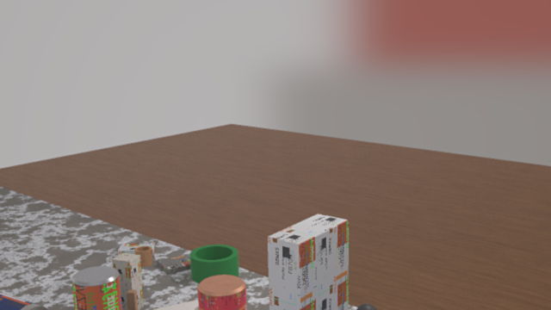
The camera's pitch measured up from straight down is 78°.
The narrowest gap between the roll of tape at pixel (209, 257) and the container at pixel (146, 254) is 10.6 centimetres.
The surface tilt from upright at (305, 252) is 0°.
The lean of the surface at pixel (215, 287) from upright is 90°.
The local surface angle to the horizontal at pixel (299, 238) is 1°.
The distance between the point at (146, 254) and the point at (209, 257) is 13.6 centimetres.
